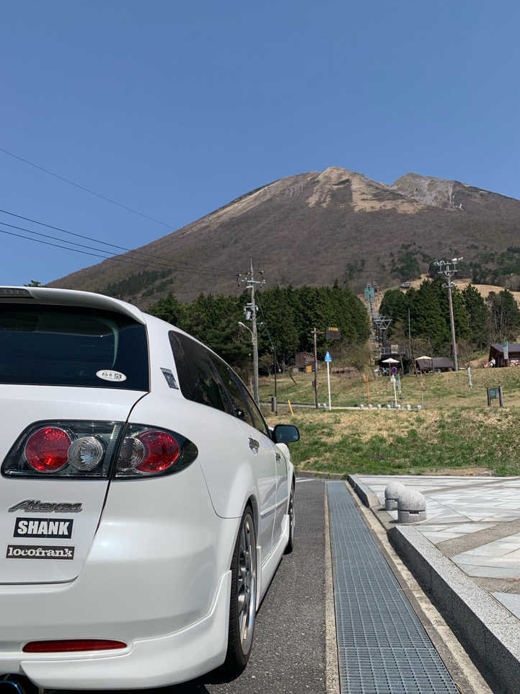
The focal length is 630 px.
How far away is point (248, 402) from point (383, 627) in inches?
70.5

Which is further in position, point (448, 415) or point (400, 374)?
point (400, 374)

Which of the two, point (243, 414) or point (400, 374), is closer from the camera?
point (243, 414)

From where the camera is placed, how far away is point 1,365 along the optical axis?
251 cm

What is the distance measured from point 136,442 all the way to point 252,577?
1464 mm

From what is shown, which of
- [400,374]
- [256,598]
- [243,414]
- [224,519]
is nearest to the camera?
[224,519]

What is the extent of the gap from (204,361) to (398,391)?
5391cm

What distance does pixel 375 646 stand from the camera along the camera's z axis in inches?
141

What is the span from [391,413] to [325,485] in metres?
18.7

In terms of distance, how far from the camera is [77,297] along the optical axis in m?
2.93

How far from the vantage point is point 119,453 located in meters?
2.24

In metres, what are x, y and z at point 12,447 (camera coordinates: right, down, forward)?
(-0.86, 0.35, 2.20)

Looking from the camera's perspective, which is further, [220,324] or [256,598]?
[220,324]

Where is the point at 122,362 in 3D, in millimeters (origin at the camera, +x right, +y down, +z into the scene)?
(-577, 66, 2662)

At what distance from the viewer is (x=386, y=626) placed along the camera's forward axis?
3.95 metres

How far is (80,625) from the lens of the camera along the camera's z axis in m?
2.11

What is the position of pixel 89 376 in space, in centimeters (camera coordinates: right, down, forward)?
(-67, 12, 250)

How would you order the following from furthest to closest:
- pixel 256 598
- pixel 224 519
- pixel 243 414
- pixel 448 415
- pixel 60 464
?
pixel 448 415, pixel 243 414, pixel 256 598, pixel 224 519, pixel 60 464

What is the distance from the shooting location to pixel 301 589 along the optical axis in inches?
194

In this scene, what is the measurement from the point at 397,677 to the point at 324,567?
265 centimetres

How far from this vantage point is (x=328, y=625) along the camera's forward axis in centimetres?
401

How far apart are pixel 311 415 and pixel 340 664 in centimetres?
3400

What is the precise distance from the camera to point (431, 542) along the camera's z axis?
5997mm
